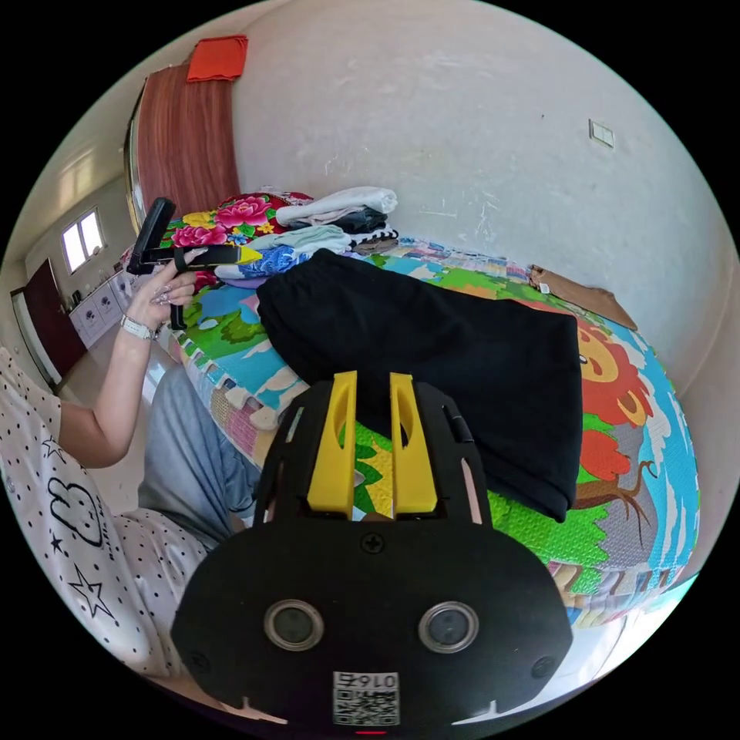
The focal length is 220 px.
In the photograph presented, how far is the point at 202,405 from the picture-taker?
49.1 cm

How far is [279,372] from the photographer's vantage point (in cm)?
32.8

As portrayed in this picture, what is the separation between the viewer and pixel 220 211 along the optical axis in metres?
0.81

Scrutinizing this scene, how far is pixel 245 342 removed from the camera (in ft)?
1.33

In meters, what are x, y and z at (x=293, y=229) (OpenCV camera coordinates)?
(-0.352, -0.655, 0.807)

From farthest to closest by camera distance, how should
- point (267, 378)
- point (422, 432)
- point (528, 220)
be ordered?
point (528, 220)
point (267, 378)
point (422, 432)

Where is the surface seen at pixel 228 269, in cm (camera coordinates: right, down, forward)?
(-47.7, -35.3, 57.8)

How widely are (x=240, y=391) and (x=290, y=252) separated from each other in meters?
0.40

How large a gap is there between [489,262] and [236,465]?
1271 millimetres

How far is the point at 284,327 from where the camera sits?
33.4 centimetres

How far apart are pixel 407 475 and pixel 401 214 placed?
1.25 meters

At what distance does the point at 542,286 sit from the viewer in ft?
1.85

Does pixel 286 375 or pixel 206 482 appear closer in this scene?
pixel 286 375

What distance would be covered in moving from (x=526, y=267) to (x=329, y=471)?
3.767ft

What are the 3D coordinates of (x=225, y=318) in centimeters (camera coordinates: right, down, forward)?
(-39.2, -15.3, 49.3)

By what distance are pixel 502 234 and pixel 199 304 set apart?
50.26 inches

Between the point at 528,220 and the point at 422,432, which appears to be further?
the point at 528,220

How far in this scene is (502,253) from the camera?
2.725 feet

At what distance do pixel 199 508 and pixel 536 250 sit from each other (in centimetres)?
149.2

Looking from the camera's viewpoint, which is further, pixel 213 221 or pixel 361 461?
pixel 213 221

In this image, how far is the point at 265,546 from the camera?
0.136ft

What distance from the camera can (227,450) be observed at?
0.55 metres

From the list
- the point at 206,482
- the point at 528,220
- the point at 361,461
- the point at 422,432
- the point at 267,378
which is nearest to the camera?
the point at 422,432
